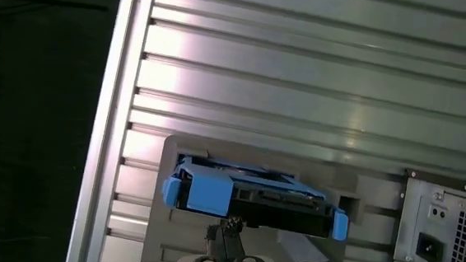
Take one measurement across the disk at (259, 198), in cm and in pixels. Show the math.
True size: about 11.3 cm
Endpoints: (166, 179), (347, 217)
Apparent size = sqrt((347 - 166)^2 + (217 - 179)^2) = 185 px
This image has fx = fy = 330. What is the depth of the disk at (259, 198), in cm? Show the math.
Distance = focal length * true size / apparent size = 330 * 11.3 / 185 = 20.2 cm
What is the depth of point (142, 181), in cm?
35.6
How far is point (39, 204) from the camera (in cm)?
112.1
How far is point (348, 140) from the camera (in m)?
0.362
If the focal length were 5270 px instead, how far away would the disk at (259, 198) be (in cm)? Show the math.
Distance = focal length * true size / apparent size = 5270 * 11.3 / 185 = 321.9 cm
